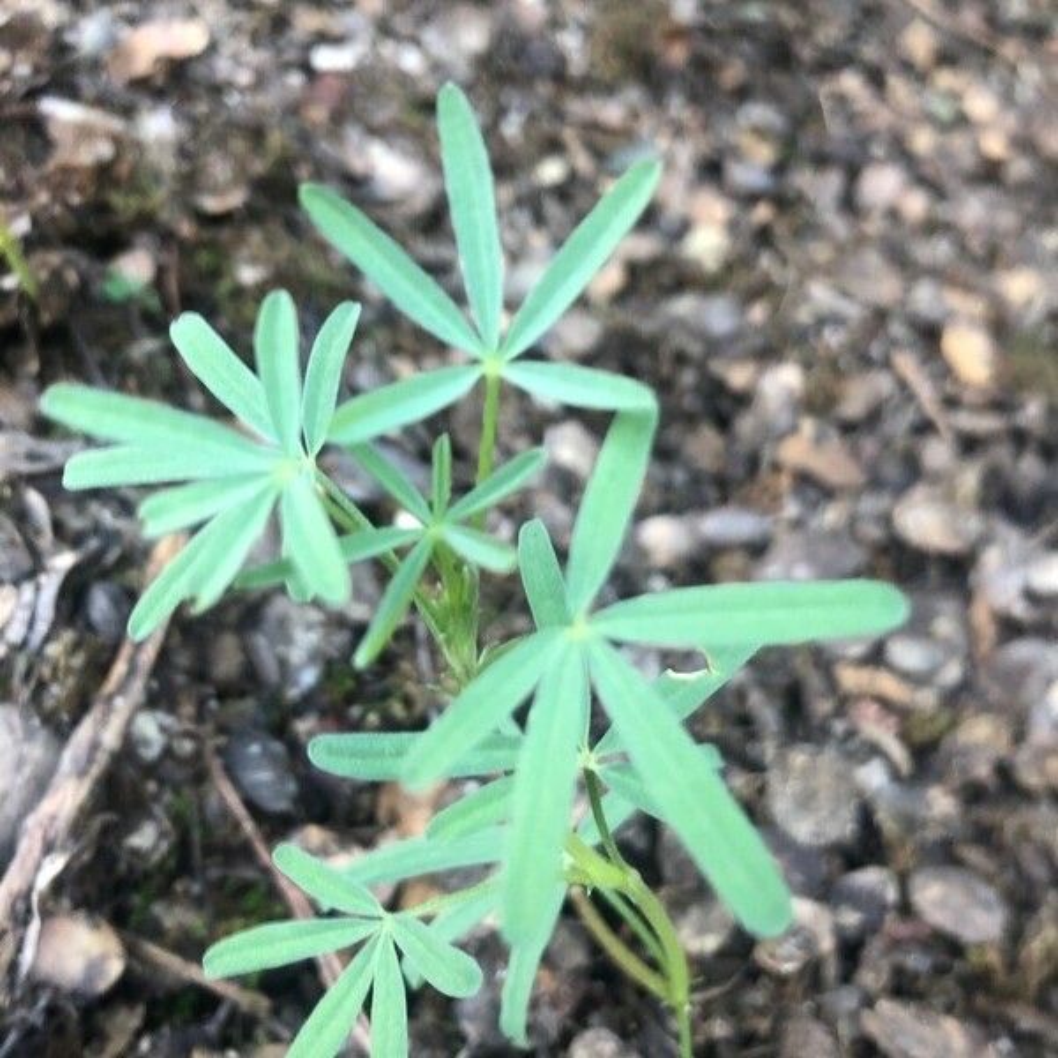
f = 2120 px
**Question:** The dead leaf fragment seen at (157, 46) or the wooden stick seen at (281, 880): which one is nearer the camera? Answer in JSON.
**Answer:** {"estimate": "wooden stick"}

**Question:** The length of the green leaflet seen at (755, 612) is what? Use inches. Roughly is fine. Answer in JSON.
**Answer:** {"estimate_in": 1}

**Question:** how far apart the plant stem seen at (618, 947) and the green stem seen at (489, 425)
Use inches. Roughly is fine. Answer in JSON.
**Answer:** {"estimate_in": 3}

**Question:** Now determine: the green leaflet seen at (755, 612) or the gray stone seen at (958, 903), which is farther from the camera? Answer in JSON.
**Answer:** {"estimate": "gray stone"}

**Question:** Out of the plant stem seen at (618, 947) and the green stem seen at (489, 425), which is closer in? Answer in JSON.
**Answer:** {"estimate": "green stem"}

